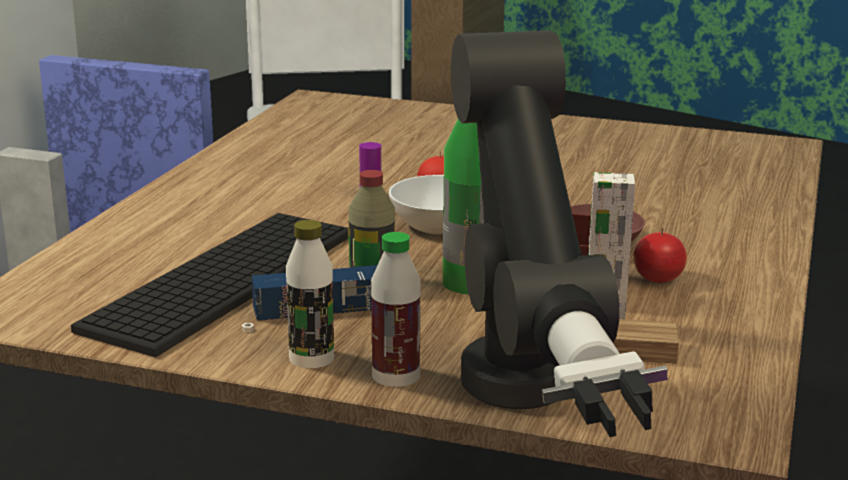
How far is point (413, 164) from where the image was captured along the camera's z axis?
211.7cm

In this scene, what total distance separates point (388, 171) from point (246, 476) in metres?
0.827

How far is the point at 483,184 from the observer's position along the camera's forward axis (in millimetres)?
1348

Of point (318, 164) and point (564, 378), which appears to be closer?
point (564, 378)

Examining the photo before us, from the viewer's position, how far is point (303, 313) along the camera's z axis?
141.5cm

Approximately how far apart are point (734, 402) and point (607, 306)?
24.2cm

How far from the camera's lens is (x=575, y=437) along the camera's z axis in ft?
4.277

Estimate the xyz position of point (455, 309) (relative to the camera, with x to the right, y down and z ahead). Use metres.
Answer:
(0.040, 0.088, 1.589)

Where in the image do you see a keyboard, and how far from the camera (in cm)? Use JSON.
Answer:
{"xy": [199, 289], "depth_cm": 159.9}

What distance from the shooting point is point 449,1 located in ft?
13.294

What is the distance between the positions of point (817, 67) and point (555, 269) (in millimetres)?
3732

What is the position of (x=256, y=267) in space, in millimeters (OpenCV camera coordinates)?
(-222, 36, 1665)

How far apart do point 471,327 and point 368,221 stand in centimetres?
19.1

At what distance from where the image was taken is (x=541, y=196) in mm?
1273

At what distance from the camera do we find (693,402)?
137.3 centimetres

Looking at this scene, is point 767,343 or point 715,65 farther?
point 715,65

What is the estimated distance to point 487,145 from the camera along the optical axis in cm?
132.7

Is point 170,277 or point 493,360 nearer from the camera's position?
point 493,360
